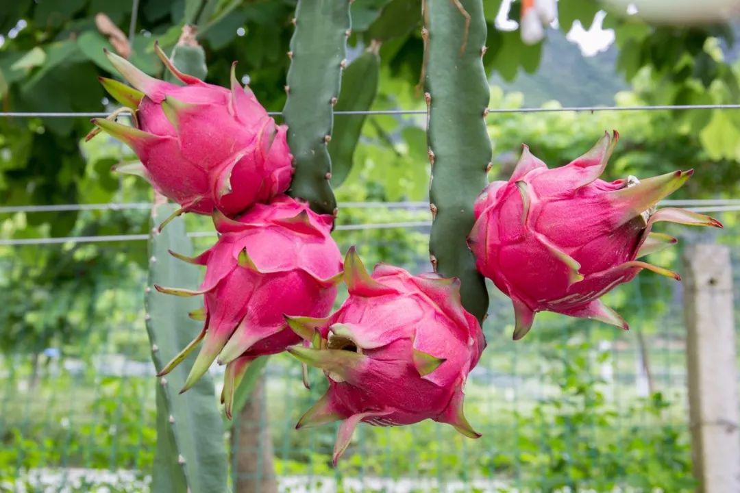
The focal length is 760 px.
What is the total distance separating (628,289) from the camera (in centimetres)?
279

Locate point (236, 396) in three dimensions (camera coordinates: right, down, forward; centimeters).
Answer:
(-15, 17, 84)

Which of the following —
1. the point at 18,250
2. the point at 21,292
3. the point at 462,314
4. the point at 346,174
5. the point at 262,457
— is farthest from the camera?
the point at 21,292

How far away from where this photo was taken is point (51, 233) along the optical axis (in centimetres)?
207

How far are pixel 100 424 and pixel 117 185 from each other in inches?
48.8

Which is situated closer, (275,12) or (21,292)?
(275,12)

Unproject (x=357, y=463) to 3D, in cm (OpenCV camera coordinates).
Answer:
(-4, 73, 258)

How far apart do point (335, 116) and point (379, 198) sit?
4.68 m

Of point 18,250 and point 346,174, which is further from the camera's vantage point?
point 18,250

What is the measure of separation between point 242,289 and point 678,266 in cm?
245

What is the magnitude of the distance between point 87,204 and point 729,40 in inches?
72.7

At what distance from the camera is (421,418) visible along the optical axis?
44 centimetres

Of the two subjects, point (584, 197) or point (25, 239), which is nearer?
point (584, 197)

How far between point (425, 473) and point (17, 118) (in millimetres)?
1960

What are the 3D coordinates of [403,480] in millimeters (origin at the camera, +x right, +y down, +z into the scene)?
(143, 1008, 3293)

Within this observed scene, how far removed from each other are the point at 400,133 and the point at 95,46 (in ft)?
3.12

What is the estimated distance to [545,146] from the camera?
5680mm

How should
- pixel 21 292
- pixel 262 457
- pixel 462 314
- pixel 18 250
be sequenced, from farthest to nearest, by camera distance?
pixel 21 292 > pixel 18 250 > pixel 262 457 > pixel 462 314

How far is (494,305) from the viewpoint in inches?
145

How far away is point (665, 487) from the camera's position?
2.15m

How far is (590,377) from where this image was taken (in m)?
2.57

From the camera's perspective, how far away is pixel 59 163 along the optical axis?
205cm

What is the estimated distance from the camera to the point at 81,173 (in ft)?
7.07
